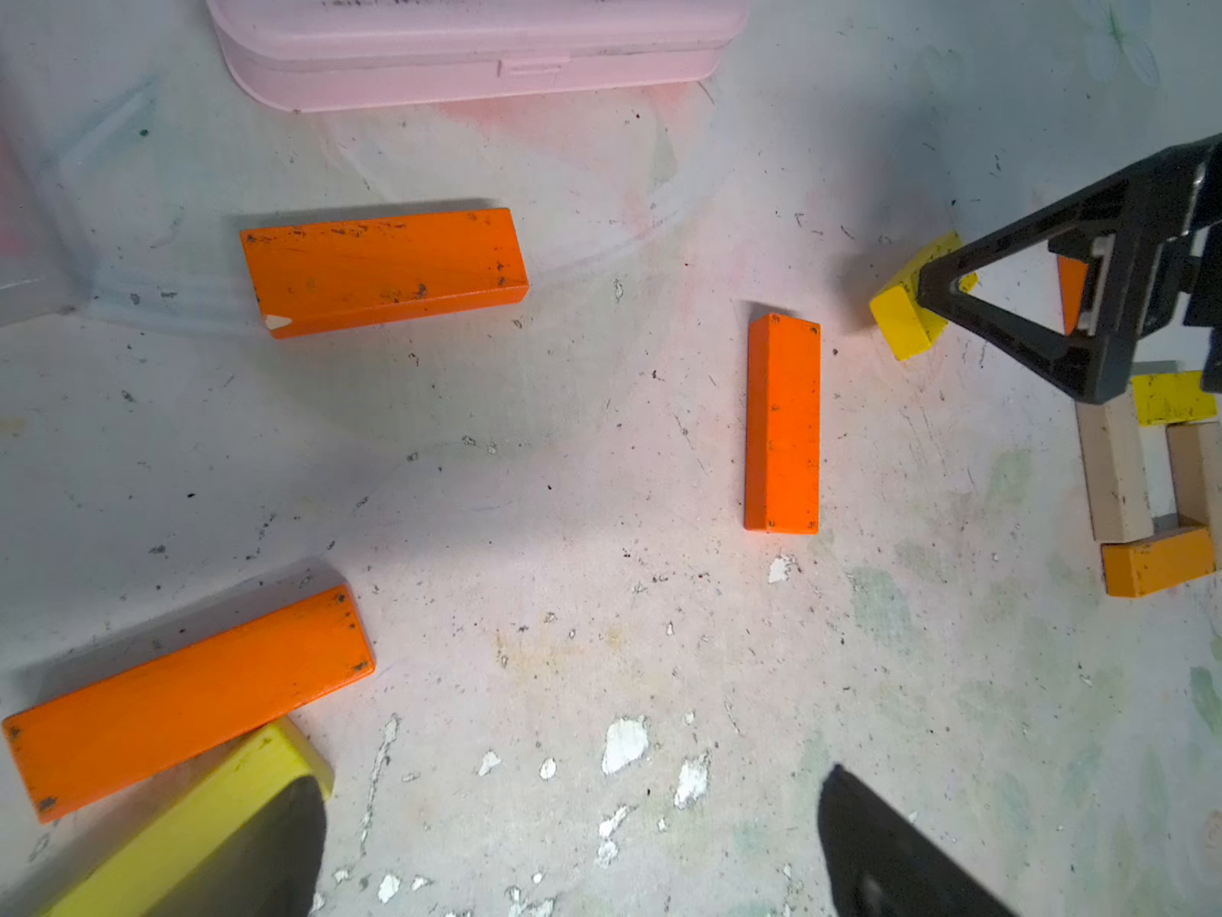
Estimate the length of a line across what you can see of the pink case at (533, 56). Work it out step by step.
Real size ≈ 18.4 cm
Endpoints: (224, 56), (721, 56)
Size in pixels = 721 − 224 = 497 px
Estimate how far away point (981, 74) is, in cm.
29.5
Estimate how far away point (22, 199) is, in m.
0.145
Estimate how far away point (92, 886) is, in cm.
13.9
